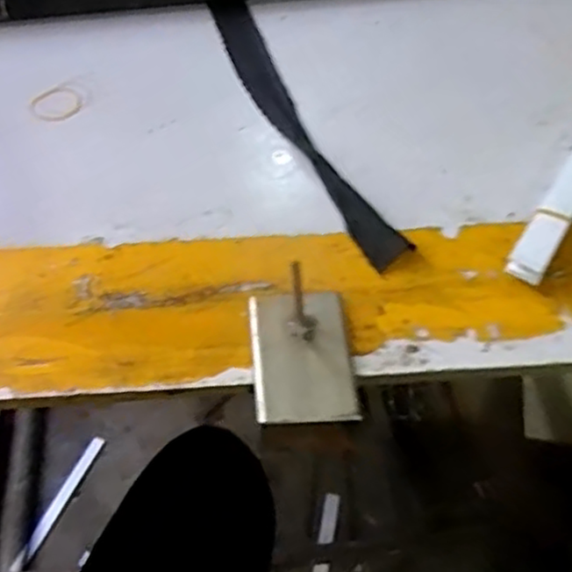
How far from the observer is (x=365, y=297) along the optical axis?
43.7 cm

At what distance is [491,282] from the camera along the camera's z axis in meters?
0.443

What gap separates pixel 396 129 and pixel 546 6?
0.652 ft

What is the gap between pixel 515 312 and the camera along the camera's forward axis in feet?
1.411

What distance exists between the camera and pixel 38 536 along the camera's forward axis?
1044 mm

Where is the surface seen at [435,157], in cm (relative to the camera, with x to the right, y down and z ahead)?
(10.9, -9.6, 51.5)

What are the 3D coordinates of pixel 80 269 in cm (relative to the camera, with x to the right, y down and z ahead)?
(-13.5, -1.1, 44.4)

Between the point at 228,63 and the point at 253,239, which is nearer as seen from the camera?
the point at 253,239

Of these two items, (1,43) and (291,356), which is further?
(1,43)

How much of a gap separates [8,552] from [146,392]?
76.2 centimetres

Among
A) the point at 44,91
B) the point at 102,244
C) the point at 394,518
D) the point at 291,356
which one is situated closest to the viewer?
the point at 291,356

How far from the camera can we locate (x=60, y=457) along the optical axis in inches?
43.93

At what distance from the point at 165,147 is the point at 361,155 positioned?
14.6 cm

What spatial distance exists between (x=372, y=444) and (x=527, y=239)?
0.699m

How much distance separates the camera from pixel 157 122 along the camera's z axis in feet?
1.687

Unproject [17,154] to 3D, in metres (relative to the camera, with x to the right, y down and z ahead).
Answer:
(-0.204, -0.100, 0.509)

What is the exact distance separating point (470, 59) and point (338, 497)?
715 mm

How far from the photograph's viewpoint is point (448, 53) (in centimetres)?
57.3

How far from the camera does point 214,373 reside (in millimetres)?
404

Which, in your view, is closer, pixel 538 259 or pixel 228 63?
pixel 538 259

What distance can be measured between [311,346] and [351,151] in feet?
0.581

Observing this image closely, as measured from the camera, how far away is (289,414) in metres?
0.383

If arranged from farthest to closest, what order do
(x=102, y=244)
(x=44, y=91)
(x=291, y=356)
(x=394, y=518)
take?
1. (x=394, y=518)
2. (x=44, y=91)
3. (x=102, y=244)
4. (x=291, y=356)
